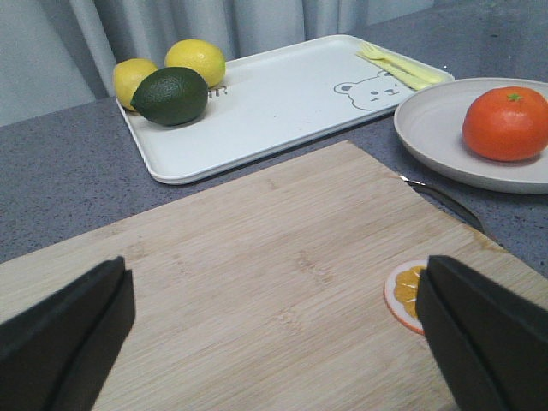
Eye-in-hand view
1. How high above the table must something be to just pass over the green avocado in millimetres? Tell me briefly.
It reaches 63 mm.
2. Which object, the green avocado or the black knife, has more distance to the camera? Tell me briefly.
I think the green avocado.
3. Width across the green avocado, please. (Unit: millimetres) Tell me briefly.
It's about 81 mm across.
